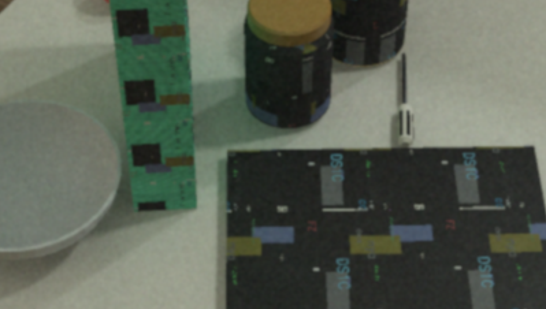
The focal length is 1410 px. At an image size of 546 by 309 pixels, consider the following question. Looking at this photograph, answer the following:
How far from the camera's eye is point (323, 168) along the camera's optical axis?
1.110m

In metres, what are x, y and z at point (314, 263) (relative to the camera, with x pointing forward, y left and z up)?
(1.047, -0.030, -0.081)

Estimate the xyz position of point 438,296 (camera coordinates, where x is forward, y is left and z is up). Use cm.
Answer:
(102.7, -12.0, -10.3)

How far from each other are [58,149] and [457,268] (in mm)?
328

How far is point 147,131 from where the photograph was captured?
102.8 centimetres

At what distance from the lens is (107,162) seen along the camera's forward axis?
109.1 centimetres

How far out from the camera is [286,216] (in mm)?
1077

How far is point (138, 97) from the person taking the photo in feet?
3.284

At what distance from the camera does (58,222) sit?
1.082 meters

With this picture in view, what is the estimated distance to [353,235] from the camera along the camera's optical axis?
41.92 inches

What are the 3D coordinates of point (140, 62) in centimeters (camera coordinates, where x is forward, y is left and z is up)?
(97.5, 9.2, 6.4)

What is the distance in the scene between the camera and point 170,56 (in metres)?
0.974

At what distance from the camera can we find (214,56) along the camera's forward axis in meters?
1.210
